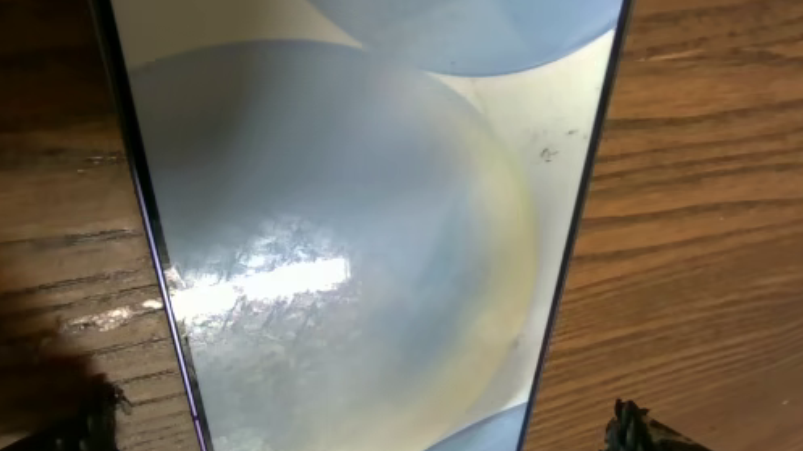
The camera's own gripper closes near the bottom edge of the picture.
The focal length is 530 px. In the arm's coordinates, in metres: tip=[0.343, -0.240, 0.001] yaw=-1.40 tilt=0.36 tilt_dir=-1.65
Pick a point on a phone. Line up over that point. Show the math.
Phone: pixel (364, 96)
Spot straight below the gripper: (336, 385)
Offset right in the picture ~ 0.006 m
Offset up in the picture ~ 0.058 m
Picture right, in the arm's axes = (cos(yaw), sin(yaw)) = (cos(-1.40), sin(-1.40)) = (0.170, -0.985)
Picture up, in the arm's axes = (-sin(yaw), cos(yaw)) = (0.985, 0.170)
Move = offset right * picture right + offset up * picture up = 0.006 * (0.170, -0.985) + 0.058 * (0.985, 0.170) = (0.058, 0.004) m
Target = tip + move = (0.343, -0.240) + (0.058, 0.004) = (0.401, -0.236) m
Length of the move = sqrt(0.058**2 + 0.004**2) = 0.058 m
Lined up to begin with (within 0.02 m)? 0.058 >= 0.02, so no
